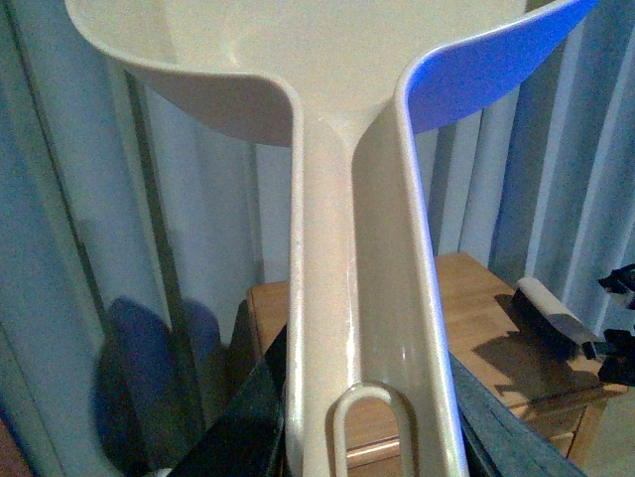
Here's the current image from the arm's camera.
Work out how far point (148, 195) is from the camera's viewpoint.
About 0.714 meters.
Quick one: depth of point (361, 208)?
About 0.105 meters.
Given 2 meters, is point (564, 241) nearer the camera than that? Reply YES or NO.
YES.
Where along the depth axis is point (39, 347), counting from the camera?
About 0.727 meters.
Give an estimate of the distance between point (231, 415) and point (369, 321).
About 0.037 meters.
Depth of point (369, 321) from the viewer?
About 0.090 meters.
Work out how far point (121, 294) is from the camera's viewpoint.
About 0.710 meters.
Please determine how far apart point (564, 241) and point (148, 195) are.
About 0.899 meters.
